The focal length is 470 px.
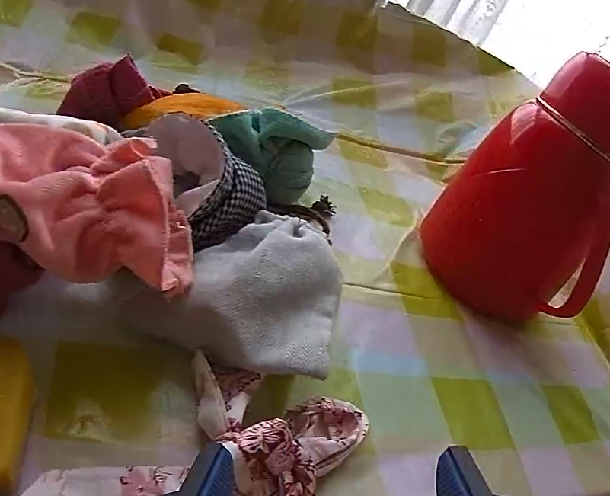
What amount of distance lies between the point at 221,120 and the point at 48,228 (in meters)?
0.171

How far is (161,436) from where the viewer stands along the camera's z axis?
197 mm

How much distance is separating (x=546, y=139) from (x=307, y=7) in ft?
1.340

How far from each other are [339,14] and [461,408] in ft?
1.763

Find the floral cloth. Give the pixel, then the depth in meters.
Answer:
(292,455), 0.168 meters

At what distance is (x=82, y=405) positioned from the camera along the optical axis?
193 millimetres

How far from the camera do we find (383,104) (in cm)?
59.3

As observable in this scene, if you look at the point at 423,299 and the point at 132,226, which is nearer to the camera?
the point at 132,226

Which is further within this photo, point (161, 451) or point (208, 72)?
point (208, 72)

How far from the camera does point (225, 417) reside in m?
0.195

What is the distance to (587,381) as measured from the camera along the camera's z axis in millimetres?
359

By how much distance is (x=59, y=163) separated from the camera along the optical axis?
0.204 m

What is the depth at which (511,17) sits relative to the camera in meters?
0.681

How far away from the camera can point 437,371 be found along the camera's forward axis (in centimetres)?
29.8

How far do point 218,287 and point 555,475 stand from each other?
10.08 inches

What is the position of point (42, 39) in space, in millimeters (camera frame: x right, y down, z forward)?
(-298, -251, 440)

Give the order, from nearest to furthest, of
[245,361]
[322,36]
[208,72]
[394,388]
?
[245,361] → [394,388] → [208,72] → [322,36]

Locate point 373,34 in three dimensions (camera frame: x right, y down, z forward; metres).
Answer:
(0.091, -0.304, 0.610)
